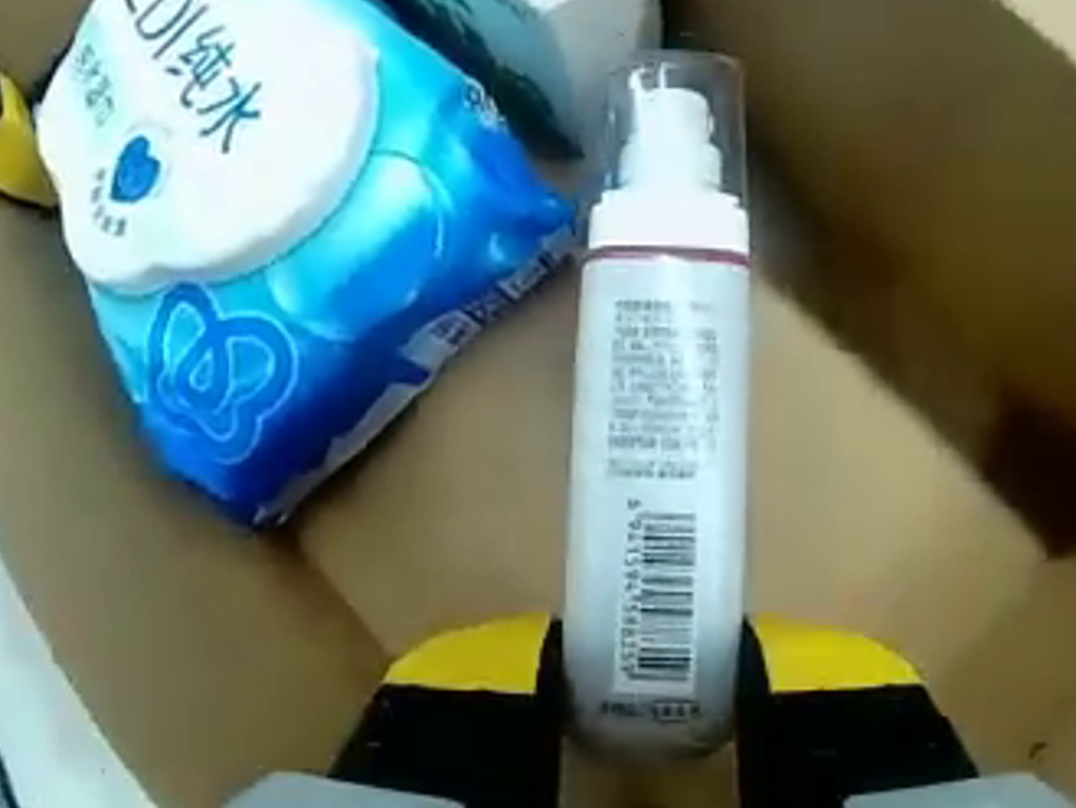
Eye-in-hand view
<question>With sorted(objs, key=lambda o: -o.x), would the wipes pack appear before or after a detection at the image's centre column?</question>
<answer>after</answer>
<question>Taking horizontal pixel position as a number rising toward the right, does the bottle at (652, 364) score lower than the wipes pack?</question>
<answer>no</answer>
